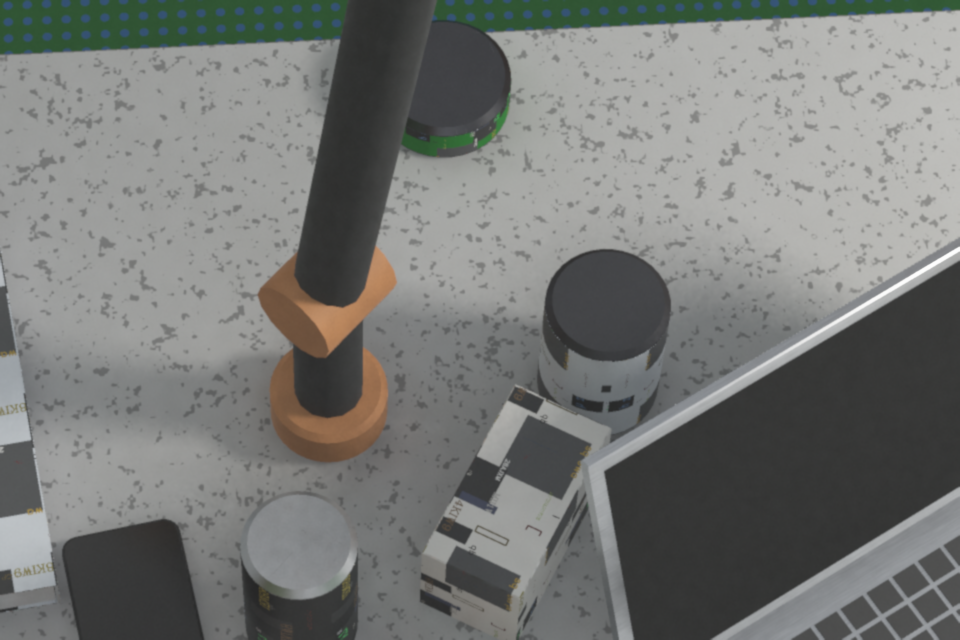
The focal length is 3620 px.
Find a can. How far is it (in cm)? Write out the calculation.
Location: (604, 337)
Edges: (589, 417), (617, 250)
Span in pixels = √((617 − 589)² + (417 − 250)²) = 169 px
True span ≈ 10.6 cm
Distance = focal length × true span / span in pixels = 3620 × 10.6 / 169 = 227.1 cm
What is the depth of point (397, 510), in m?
2.170
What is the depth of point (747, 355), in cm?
222.5
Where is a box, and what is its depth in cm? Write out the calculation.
Location: (511, 516)
Edges: (458, 619), (569, 409)
Span in pixels = √((569 − 458)² + (619 − 409)²) = 238 px
True span ≈ 14.0 cm
Distance = focal length × true span / span in pixels = 3620 × 14.0 / 238 = 212.9 cm
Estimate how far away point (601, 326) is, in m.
2.107
